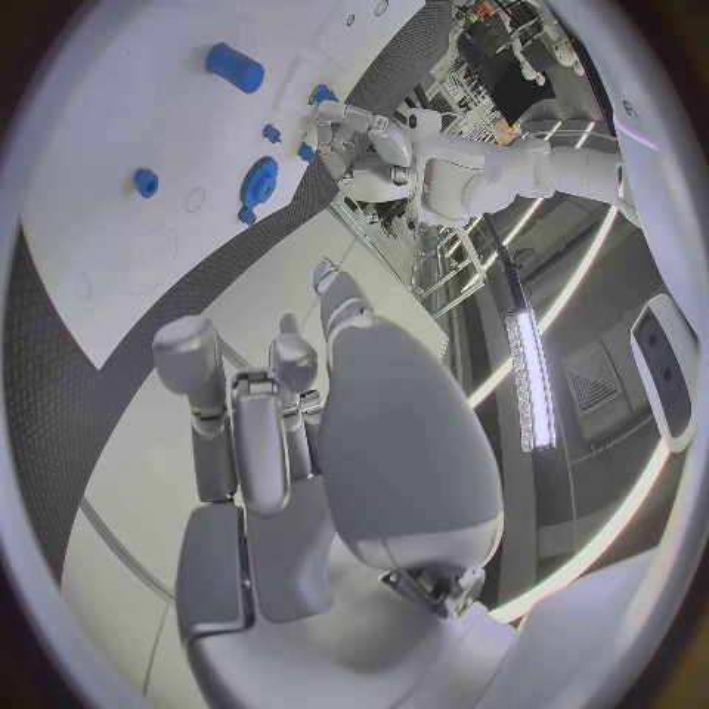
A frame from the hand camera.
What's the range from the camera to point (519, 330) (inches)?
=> Roughly 21.3 inches.
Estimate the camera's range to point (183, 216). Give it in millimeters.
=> Looks like 140 millimeters.
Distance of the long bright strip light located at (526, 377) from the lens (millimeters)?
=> Depth: 500 millimeters.
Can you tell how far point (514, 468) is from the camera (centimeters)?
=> Somewhere near 163.7 centimeters.
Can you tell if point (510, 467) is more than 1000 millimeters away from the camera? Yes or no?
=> yes
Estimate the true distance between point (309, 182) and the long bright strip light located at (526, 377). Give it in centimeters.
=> Best guess: 78.3 centimeters.
